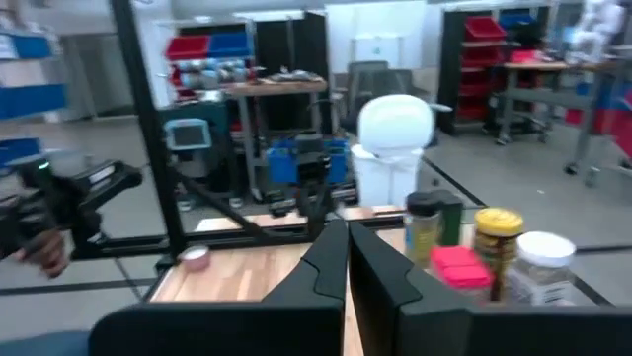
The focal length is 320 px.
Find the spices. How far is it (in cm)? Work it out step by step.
Position in the image: (459, 267)
Edges: (431, 252), (490, 284)
Size in pixels = sqrt((490 - 431)^2 + (284 - 252)^2) = 67 px
Real size: about 6.8 cm
Distance = focal length * real size / size in pixels = 320 * 6.8 / 67 = 32.5 cm
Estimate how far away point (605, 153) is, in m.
2.85
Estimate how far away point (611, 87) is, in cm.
265.8
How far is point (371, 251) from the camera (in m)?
0.08
